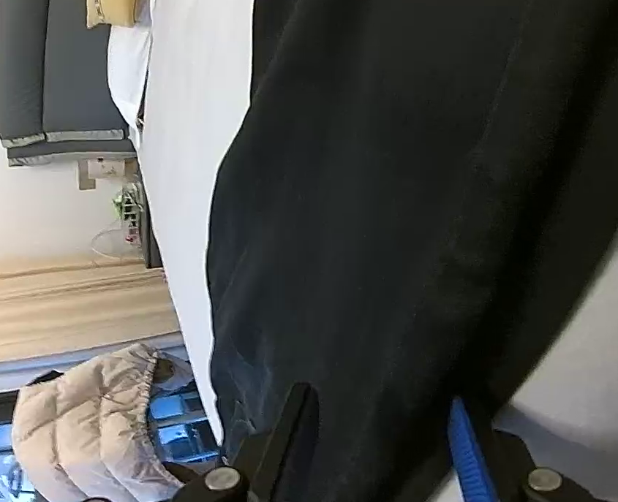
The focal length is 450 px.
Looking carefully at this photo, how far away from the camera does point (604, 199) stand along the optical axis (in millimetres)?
74

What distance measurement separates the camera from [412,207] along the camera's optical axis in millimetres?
128

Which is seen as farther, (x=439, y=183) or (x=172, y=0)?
(x=172, y=0)

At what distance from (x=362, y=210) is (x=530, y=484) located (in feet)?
0.342

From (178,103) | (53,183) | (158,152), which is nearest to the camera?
(178,103)

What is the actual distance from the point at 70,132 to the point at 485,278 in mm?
2060

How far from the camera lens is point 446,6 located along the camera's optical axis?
0.106m

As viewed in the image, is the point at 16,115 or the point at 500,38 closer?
the point at 500,38

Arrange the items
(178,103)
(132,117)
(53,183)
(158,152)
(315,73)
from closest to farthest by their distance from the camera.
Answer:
(315,73) → (178,103) → (158,152) → (132,117) → (53,183)

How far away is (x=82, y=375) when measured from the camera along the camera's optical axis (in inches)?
49.21

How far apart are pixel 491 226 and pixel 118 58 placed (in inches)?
64.13

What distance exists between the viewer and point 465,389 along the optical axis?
0.110m

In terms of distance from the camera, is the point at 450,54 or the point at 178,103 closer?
the point at 450,54

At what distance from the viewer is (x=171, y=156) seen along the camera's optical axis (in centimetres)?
74.0

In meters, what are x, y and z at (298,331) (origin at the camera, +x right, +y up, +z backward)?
(-0.005, -0.037, -0.208)

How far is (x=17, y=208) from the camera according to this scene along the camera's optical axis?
189.5cm

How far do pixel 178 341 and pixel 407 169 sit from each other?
70.95 inches

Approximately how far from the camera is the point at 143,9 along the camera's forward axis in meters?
1.235

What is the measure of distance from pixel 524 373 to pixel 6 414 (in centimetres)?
204.1

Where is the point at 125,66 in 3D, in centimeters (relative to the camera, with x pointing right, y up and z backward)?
(-65.0, 63.0, -138.7)

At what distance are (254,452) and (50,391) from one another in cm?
143.1

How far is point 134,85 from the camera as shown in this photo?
54.99 inches

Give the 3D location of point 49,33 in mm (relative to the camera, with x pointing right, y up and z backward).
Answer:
(-1103, 889, -1495)
